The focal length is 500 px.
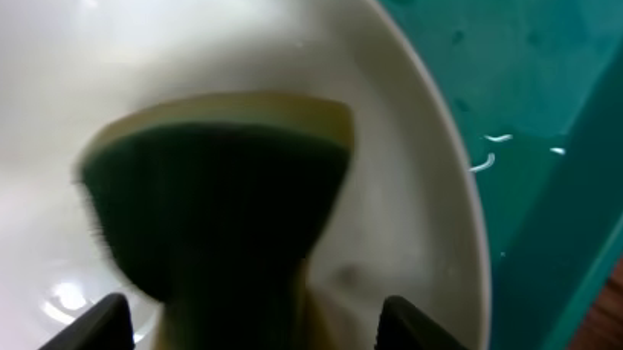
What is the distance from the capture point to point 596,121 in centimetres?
12.0

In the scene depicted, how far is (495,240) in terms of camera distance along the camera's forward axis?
0.419ft

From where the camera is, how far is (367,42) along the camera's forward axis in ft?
0.37

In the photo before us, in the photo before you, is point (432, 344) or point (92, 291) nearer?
point (432, 344)

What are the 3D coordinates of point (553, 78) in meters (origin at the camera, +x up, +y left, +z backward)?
(0.023, -0.056, -0.121)

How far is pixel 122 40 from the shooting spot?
0.12 metres

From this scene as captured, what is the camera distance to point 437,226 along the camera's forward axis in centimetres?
12.3

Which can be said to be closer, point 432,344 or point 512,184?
point 432,344

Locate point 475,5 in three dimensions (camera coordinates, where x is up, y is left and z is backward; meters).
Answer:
(0.040, -0.038, -0.119)

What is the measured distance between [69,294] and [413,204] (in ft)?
0.30

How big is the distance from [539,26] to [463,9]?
0.02 metres

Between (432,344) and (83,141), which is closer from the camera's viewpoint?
(432,344)

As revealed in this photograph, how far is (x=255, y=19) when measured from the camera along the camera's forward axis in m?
0.12

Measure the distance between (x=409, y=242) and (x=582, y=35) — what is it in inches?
2.45

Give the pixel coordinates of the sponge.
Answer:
[219, 197]

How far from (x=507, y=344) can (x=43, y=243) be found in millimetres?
118

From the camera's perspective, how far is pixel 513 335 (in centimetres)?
12.3

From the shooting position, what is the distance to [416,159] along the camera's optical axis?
0.394 ft
